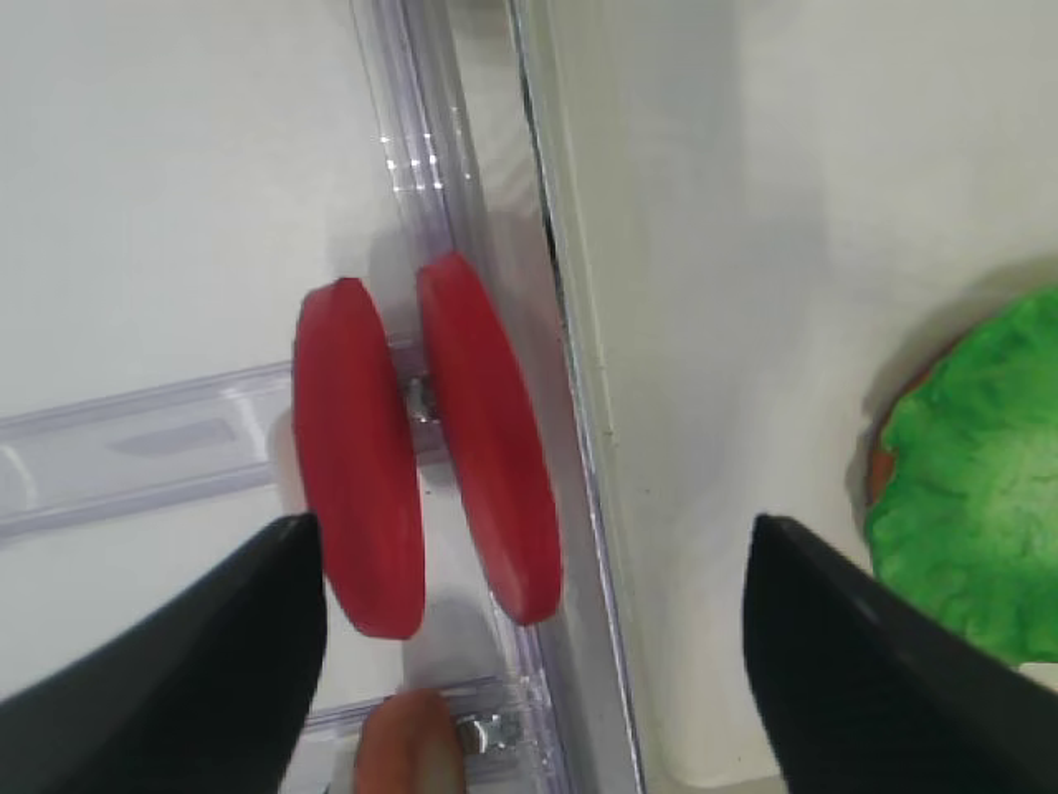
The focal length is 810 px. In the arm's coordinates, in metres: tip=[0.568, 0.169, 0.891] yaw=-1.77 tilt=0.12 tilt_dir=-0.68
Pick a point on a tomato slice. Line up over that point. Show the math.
Tomato slice: at (351, 420)
Spot straight below the gripper: (526, 475)
Offset right in the picture ≈ -0.032 m
Offset up in the picture ≈ 0.009 m
Picture right, in the arm's axes = (cos(yaw), sin(yaw)) = (cos(-1.77), sin(-1.77)) = (-0.198, -0.980)
Picture up, in the arm's axes = (-sin(yaw), cos(yaw)) = (0.980, -0.198)
Move = offset right · picture right + offset up · picture up = -0.032 · (-0.198, -0.980) + 0.009 · (0.980, -0.198) = (0.015, 0.030) m
Target = tip + move = (0.568, 0.169) + (0.015, 0.030) = (0.583, 0.199) m
Length of the move = √(0.015² + 0.030²) = 0.034 m
Lined up before moving (within 0.02 m)? 0.034 ≥ 0.02, so no
